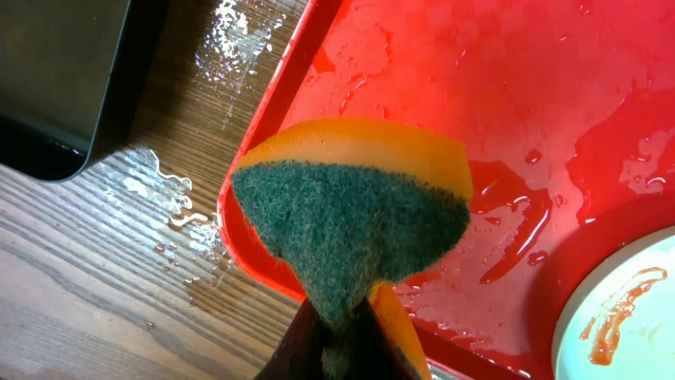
Which one's nearer, point (x=63, y=281) or point (x=529, y=118)?
A) point (x=529, y=118)
B) point (x=63, y=281)
A) point (x=529, y=118)
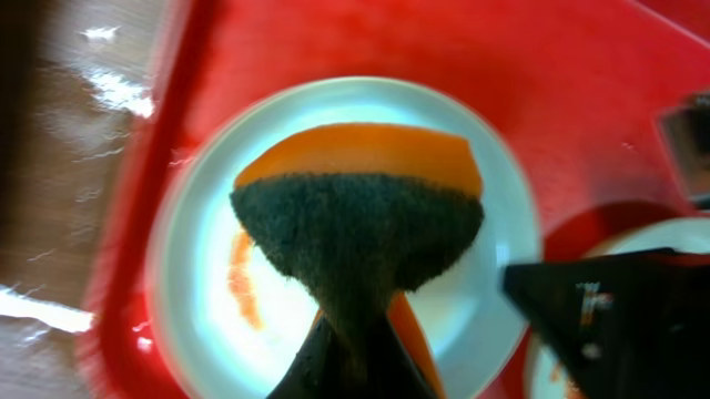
Which one's nearer, point (x=412, y=59) or point (x=669, y=183)?
A) point (x=669, y=183)
B) point (x=412, y=59)
B) point (x=412, y=59)
